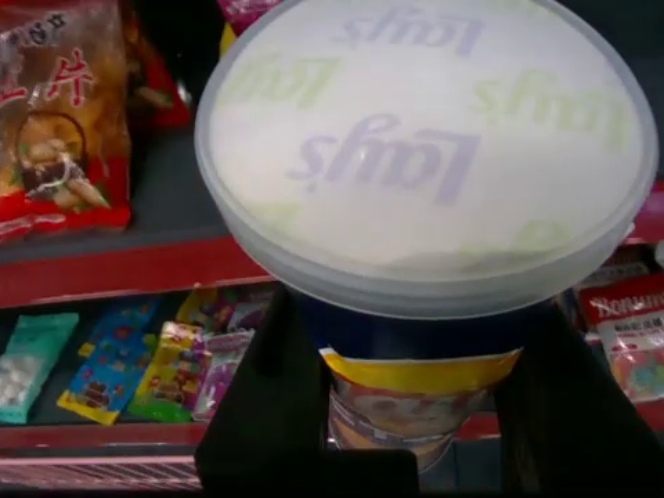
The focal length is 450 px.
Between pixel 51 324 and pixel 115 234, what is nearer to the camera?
pixel 115 234

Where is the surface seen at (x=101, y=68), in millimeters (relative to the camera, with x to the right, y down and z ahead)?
(-203, -160, 417)

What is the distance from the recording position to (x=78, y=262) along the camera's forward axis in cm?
38.4

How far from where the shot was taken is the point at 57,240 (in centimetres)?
40.3

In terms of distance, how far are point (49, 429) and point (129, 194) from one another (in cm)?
56.5

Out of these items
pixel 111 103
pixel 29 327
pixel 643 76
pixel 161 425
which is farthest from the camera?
pixel 29 327

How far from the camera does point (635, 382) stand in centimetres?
55.3

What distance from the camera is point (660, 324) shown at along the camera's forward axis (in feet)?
1.840

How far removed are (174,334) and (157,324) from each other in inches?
2.76

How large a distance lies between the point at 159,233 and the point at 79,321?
2.213 ft

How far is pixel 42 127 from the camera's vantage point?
1.311 feet

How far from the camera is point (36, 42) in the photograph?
42.5cm

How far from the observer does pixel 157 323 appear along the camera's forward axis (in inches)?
34.17

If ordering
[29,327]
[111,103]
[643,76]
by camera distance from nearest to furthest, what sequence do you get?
[643,76]
[111,103]
[29,327]

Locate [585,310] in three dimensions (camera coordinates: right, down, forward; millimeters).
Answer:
(370, 90, 614)

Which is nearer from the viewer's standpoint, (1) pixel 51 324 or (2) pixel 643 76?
(2) pixel 643 76

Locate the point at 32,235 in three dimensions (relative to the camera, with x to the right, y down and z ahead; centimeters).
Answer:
(-26.3, -1.1, 41.7)

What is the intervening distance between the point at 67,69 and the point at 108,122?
52 millimetres

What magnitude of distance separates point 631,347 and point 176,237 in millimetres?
583

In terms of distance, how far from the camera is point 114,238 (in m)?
0.381

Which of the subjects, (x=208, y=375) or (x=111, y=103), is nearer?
(x=111, y=103)

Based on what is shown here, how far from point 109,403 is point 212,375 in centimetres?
18.1

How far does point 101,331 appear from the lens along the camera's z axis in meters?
0.875
